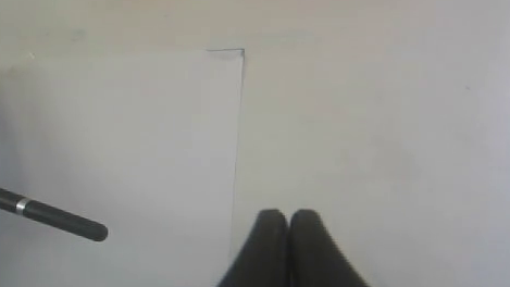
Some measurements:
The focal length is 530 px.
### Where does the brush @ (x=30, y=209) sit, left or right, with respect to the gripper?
left

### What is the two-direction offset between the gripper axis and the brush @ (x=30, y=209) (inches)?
5.0 inches to the left, 2.8 inches down

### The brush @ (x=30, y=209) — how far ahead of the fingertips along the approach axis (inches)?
approx. 5.5 inches

